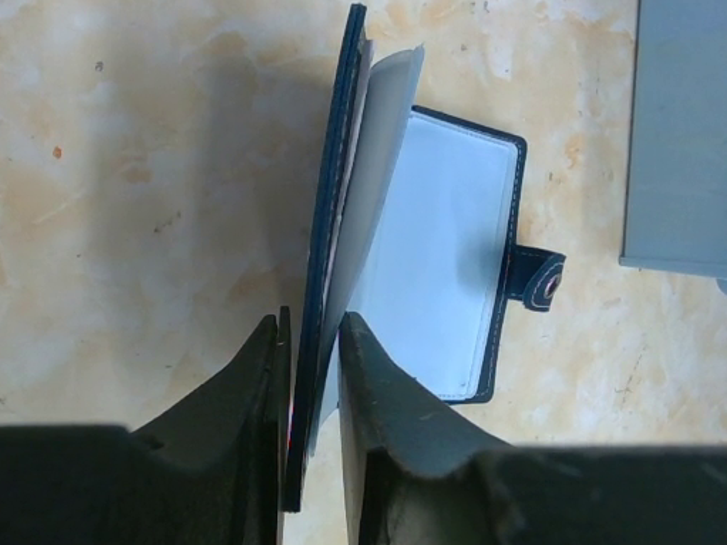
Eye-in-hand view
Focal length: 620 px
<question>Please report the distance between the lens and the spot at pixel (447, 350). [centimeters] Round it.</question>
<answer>The camera is 23 cm from the spot at pixel (447, 350).</answer>
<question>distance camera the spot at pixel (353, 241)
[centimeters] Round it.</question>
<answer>Approximately 13 cm.</answer>
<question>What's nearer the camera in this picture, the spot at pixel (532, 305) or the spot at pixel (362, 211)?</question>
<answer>the spot at pixel (362, 211)</answer>
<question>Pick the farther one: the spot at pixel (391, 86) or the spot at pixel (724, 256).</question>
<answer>That would be the spot at pixel (724, 256).</answer>
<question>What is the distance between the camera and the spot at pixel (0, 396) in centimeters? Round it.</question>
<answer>Depth: 15 cm.</answer>
